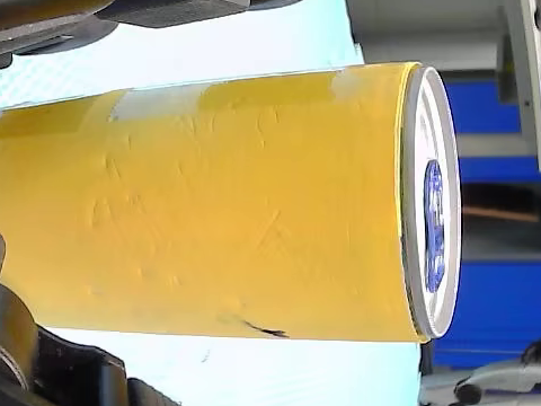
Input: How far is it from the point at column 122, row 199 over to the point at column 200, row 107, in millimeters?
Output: 20 mm
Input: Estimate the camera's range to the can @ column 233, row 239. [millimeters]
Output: 122 mm
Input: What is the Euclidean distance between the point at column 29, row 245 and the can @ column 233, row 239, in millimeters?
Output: 42 mm
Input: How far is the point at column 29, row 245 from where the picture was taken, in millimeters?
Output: 138 mm
